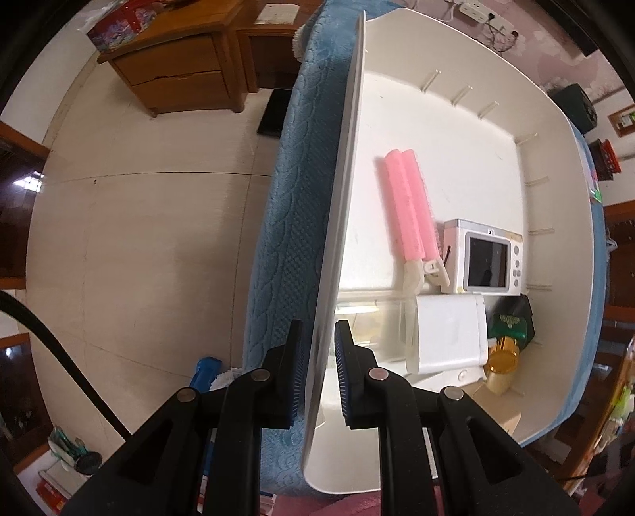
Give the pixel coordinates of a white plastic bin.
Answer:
(556, 206)

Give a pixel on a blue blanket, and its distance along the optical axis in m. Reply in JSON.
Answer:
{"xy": [290, 199], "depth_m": 0.174}

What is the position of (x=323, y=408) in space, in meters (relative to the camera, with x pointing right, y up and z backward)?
(0.003, -0.107, -0.161)

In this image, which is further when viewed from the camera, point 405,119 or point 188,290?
point 188,290

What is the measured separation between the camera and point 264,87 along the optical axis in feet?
2.938

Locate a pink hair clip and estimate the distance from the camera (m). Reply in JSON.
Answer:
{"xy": [409, 206], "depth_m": 0.156}

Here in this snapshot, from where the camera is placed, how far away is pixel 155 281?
0.803 meters

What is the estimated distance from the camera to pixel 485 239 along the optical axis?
0.523 feet

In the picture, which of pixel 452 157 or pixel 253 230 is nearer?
pixel 452 157

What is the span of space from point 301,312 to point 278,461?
14.1 centimetres

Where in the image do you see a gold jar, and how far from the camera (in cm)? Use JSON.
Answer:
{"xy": [502, 363], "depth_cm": 14.7}

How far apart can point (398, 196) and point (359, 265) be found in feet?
0.188

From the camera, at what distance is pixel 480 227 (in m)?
0.159

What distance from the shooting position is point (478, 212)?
186 mm

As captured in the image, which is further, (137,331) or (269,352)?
(137,331)

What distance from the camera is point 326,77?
0.178 meters

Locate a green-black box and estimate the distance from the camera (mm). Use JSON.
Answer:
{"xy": [512, 324], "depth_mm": 152}

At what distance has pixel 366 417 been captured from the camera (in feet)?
0.218

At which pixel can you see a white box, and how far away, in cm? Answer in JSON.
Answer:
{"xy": [451, 332], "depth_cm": 13.9}

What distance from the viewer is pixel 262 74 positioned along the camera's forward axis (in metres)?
0.799

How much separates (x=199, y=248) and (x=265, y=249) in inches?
30.57

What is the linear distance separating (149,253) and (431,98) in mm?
1017

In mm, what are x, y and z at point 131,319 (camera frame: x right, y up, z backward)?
(-794, -225, -782)
